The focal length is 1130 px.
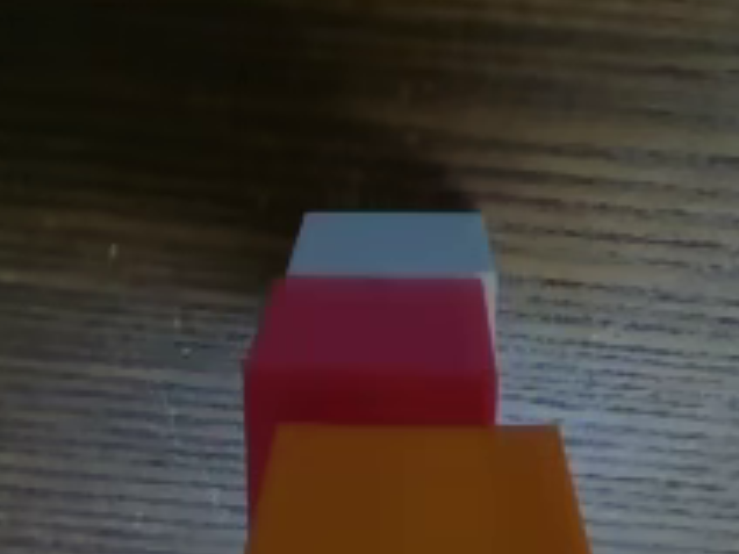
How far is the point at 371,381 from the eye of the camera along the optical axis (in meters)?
0.11

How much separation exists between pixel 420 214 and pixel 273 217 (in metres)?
0.02

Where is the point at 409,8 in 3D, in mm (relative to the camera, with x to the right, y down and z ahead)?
(6, -36, 153)

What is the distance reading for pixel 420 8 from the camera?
0.503ft

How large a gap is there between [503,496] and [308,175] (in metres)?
0.08

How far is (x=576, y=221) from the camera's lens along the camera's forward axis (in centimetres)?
16.2

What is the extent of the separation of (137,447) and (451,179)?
6.4 centimetres

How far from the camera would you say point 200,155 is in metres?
0.16

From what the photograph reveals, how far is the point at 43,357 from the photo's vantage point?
0.562ft

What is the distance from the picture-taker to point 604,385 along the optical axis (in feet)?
0.56

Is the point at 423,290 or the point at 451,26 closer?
the point at 423,290

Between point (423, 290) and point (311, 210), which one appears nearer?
point (423, 290)

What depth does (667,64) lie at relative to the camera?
0.507 feet

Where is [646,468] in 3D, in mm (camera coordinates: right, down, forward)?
(43, 30, 174)

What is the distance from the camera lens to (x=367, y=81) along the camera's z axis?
0.514 feet

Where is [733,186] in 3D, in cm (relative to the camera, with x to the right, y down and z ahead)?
(5.2, -1.3, 16.0)

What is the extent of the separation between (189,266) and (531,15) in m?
0.06

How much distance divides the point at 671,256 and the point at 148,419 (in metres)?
0.08

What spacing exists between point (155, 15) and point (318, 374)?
0.07 m

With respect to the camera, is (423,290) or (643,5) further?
(643,5)

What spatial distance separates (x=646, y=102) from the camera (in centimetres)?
15.6
